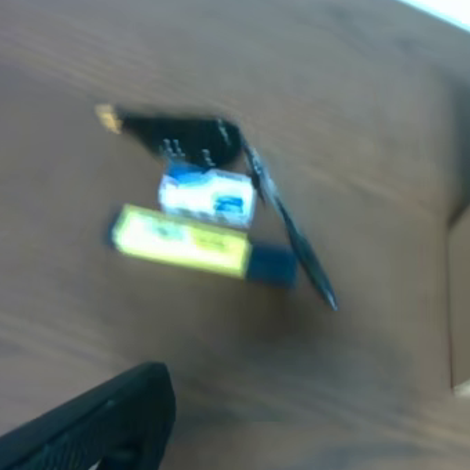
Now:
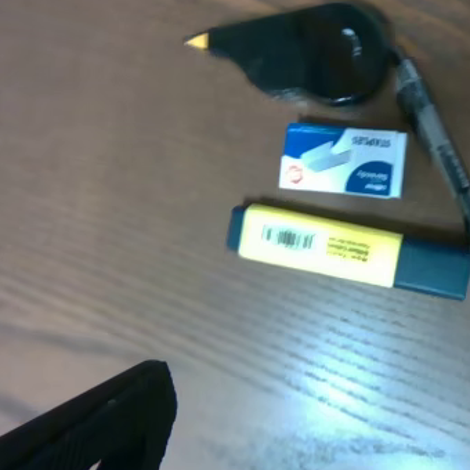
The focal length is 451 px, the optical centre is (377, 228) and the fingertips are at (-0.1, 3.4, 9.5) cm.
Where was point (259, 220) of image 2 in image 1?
[140, 217]
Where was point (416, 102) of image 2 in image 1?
[259, 170]
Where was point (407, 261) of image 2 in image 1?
[253, 259]
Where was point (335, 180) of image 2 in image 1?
[203, 197]
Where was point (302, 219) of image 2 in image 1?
[175, 220]
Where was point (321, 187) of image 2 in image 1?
[191, 202]
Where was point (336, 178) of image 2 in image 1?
[203, 196]
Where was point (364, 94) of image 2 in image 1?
[227, 157]
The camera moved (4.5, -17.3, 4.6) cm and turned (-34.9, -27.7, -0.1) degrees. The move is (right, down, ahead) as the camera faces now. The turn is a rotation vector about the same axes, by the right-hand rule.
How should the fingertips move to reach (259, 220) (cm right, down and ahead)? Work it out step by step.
Same point in image 1: (140, 217)
Lens distortion: small
Without the rotation = (140, 217) rotated by (34.9, 27.7, 0.1) degrees = (361, -85)
Shift in y = -85 - 220 = -305 px
Pixels from centre = -85 - 228 = -313 px
Depth = (focal length * move down - pixels from centre * move ahead) / shift = (451 * (-17.3) - (-313) * 4.6) / (-305) = (-7802.3 - (-1439.8)) / (-305) = -6362.5 / (-305) = 20.9 cm
Right of the camera = (x - centre x) * depth / focal length = (259 - 377) * 20.9 / 451 = -5.5 cm
Down from the camera = (y - centre y) * depth / focal length = (220 - 228) * 20.9 / 451 = -0.4 cm
From the fingertips = (right, down, depth) - fingertips = (-5.5, -0.4, 20.9) - (-0.1, 3.4, 9.5) = (-5.4, -3.8, 11.4) cm
Is that point where the fingertips would close? no
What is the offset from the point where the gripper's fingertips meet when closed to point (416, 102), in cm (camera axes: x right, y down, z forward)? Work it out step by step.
Same point in image 1: (259, 170)
Lens distortion: small
Without the rotation = (259, 170) rotated by (34.9, 27.7, 0.1) degrees = (488, -185)
Shift in y = -185 - 102 = -287 px
Pixels from centre = -185 - 228 = -413 px
Depth = (focal length * move down - pixels from centre * move ahead) / shift = (451 * (-17.3) - (-413) * 4.6) / (-287) = (-7802.3 - (-1899.8)) / (-287) = -5902.5 / (-287) = 20.6 cm
Right of the camera = (x - centre x) * depth / focal length = (416 - 377) * 20.6 / 451 = 1.8 cm
Down from the camera = (y - centre y) * depth / focal length = (102 - 228) * 20.6 / 451 = -5.8 cm
From the fingertips = (right, down, depth) - fingertips = (1.8, -5.8, 20.6) - (-0.1, 3.4, 9.5) = (1.9, -9.2, 11.1) cm
Is that point where the fingertips would close? no
